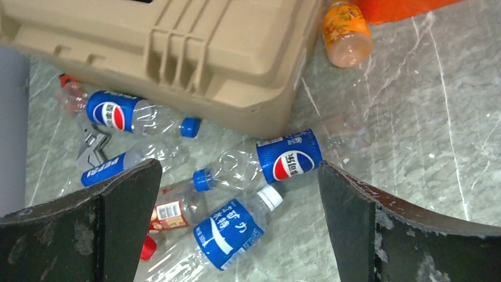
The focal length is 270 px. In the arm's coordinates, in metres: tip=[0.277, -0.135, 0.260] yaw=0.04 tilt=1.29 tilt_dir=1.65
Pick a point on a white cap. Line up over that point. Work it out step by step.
White cap: at (267, 193)
Spot straight below the gripper: (272, 214)
Gap right in the image ~ -0.003 m
Gap up in the image ~ 0.023 m
Image right, in the arm's axes = (cos(yaw), sin(yaw)) = (cos(0.04), sin(0.04)) = (0.999, 0.040)
Image up, in the arm's axes = (-sin(yaw), cos(yaw)) = (-0.040, 0.999)
Move = gap right * image right + gap up * image up = -0.003 * (0.999, 0.040) + 0.023 * (-0.040, 0.999) = (-0.004, 0.023) m
Goal = tip + move = (0.277, -0.135) + (-0.004, 0.023) = (0.273, -0.112) m
Length of the move = sqrt((-0.004)**2 + 0.023**2) = 0.023 m
Lined up to begin with (within 0.02 m)? 0.023 >= 0.02, so no
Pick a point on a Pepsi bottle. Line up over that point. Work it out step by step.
Pepsi bottle: at (273, 159)
Spot straight below the gripper: (272, 214)
Gap right in the image ~ 0.007 m
Gap up in the image ~ 0.060 m
Image right, in the arm's axes = (cos(yaw), sin(yaw)) = (cos(0.04), sin(0.04)) = (0.999, 0.040)
Image up, in the arm's axes = (-sin(yaw), cos(yaw)) = (-0.040, 0.999)
Move = gap right * image right + gap up * image up = 0.007 * (0.999, 0.040) + 0.060 * (-0.040, 0.999) = (0.005, 0.060) m
Goal = tip + move = (0.277, -0.135) + (0.005, 0.060) = (0.282, -0.075) m
Length of the move = sqrt(0.005**2 + 0.060**2) = 0.060 m
Lined up to begin with (within 0.02 m)? 0.060 >= 0.02, so no
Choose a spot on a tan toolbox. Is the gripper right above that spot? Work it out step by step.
Tan toolbox: at (204, 50)
Spot straight below the gripper: (272, 214)
Gap right in the image ~ -0.036 m
Gap up in the image ~ 0.105 m
Image right, in the arm's axes = (cos(yaw), sin(yaw)) = (cos(0.04), sin(0.04)) = (0.999, 0.040)
Image up, in the arm's axes = (-sin(yaw), cos(yaw)) = (-0.040, 0.999)
Move = gap right * image right + gap up * image up = -0.036 * (0.999, 0.040) + 0.105 * (-0.040, 0.999) = (-0.040, 0.103) m
Goal = tip + move = (0.277, -0.135) + (-0.040, 0.103) = (0.237, -0.032) m
Length of the move = sqrt((-0.040)**2 + 0.103**2) = 0.110 m
Lined up (within 0.02 m)? 0.110 >= 0.02, so no
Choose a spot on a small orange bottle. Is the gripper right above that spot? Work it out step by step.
Small orange bottle: at (347, 38)
Spot straight below the gripper: (272, 214)
Gap right in the image ~ 0.115 m
Gap up in the image ~ 0.223 m
Image right, in the arm's axes = (cos(yaw), sin(yaw)) = (cos(0.04), sin(0.04)) = (0.999, 0.040)
Image up, in the arm's axes = (-sin(yaw), cos(yaw)) = (-0.040, 0.999)
Move = gap right * image right + gap up * image up = 0.115 * (0.999, 0.040) + 0.223 * (-0.040, 0.999) = (0.106, 0.227) m
Goal = tip + move = (0.277, -0.135) + (0.106, 0.227) = (0.383, 0.092) m
Length of the move = sqrt(0.106**2 + 0.227**2) = 0.251 m
Lined up (within 0.02 m)? 0.251 >= 0.02, so no
